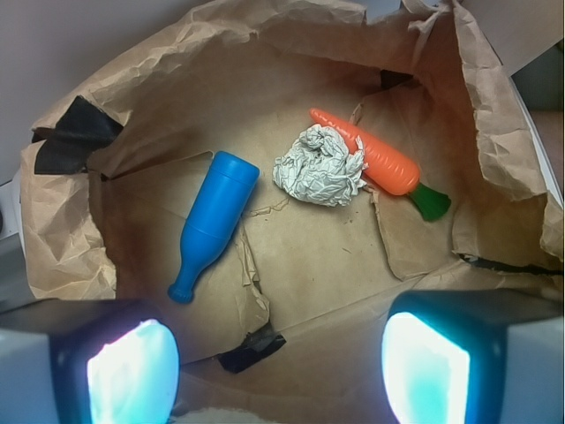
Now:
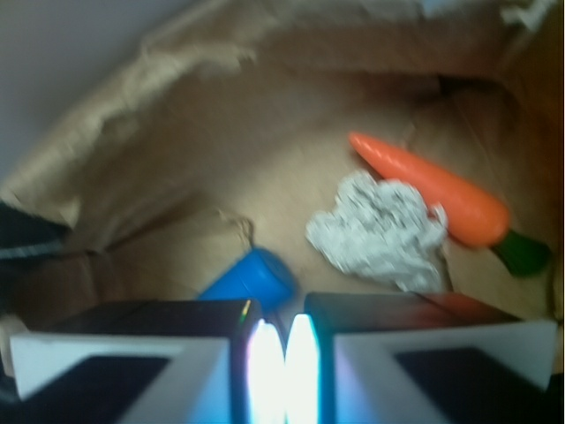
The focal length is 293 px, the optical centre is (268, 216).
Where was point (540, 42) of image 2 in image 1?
[435, 46]
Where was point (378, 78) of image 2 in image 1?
[338, 70]
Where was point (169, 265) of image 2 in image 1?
[163, 196]
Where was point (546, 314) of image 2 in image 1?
[447, 254]
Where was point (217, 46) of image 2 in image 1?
[237, 22]
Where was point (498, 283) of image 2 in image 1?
[412, 226]
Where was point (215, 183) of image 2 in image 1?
[208, 133]
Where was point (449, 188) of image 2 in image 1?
[379, 150]
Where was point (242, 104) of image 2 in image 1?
[238, 73]
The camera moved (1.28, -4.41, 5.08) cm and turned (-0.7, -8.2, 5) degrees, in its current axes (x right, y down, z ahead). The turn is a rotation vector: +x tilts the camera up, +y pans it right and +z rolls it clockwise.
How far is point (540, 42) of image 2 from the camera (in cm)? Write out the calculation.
Same point in image 1: (435, 46)
Lens distortion: too large to triangulate
Depth ≈ 7.9 cm
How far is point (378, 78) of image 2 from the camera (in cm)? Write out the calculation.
Same point in image 1: (338, 70)
Lens distortion: small
With the camera's turn undone = (338, 70) rotated by (0.7, 8.2, -5) degrees = (371, 51)
Disparity in y = 51 - 78 = -27 px
Pixels from centre = 51 - 216 = -165 px
Depth = (focal length × move down - pixels from centre × move ahead) / disparity = (293 × (-4.41) - (-165) × 5.08) / (-27) = (-1292.13 - (-838.2)) / (-27) = -453.93 / (-27) = 16.8 cm
